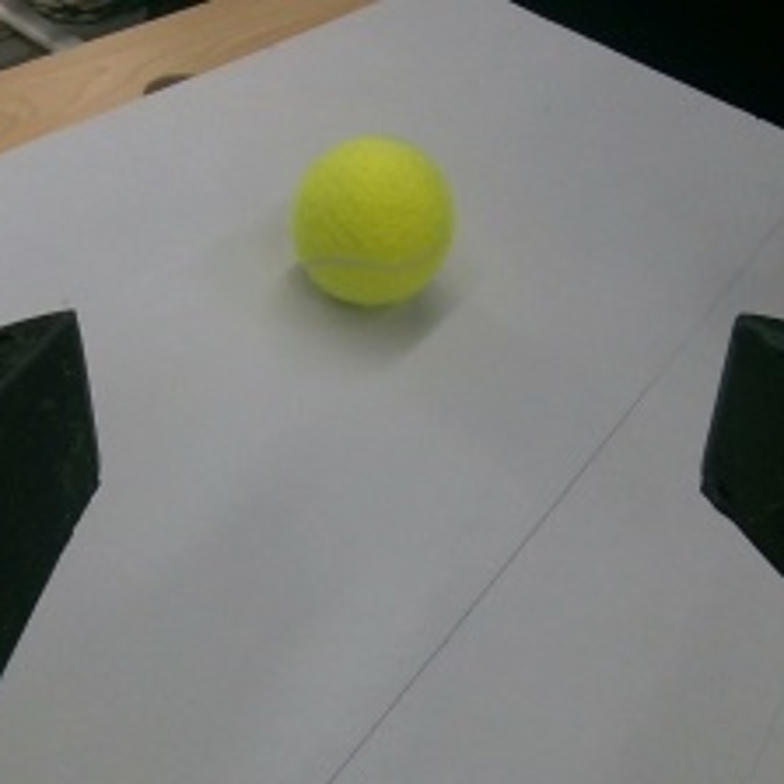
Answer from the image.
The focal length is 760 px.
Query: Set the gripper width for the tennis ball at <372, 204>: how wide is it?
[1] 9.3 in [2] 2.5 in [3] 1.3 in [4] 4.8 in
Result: [2]
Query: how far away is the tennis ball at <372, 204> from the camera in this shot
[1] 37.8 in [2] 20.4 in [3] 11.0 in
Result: [3]
